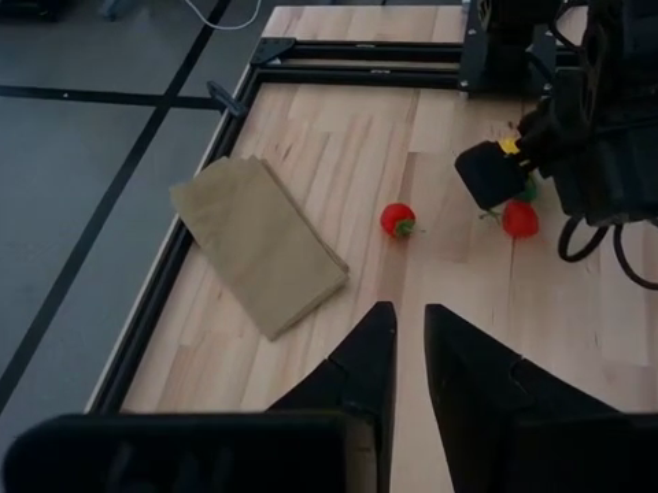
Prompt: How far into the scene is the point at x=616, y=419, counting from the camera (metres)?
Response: Roughly 0.035 metres.

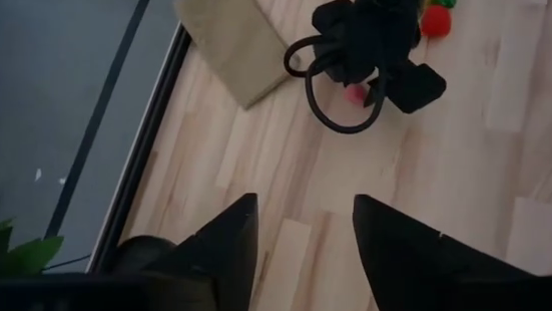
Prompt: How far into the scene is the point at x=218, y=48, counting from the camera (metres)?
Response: Roughly 0.551 metres.

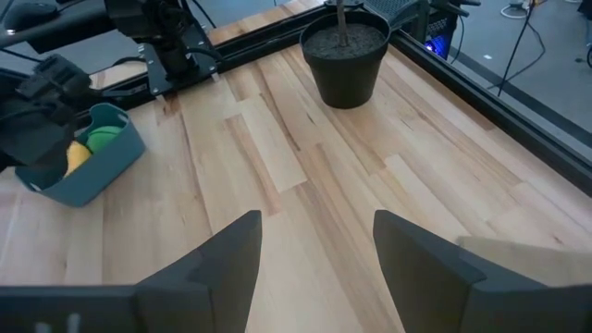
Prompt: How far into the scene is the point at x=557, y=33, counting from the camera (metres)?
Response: Roughly 1.747 metres.

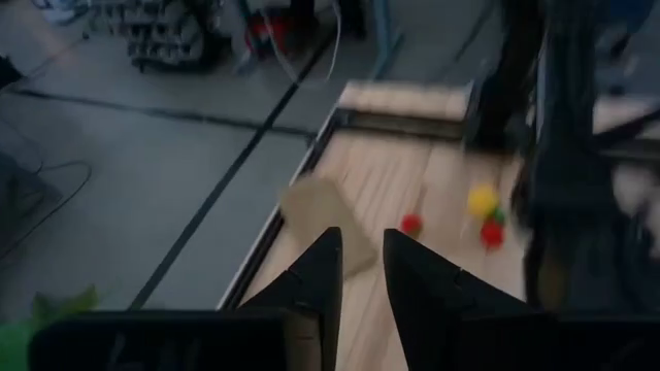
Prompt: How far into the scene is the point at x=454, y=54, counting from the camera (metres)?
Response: Roughly 2.548 metres.

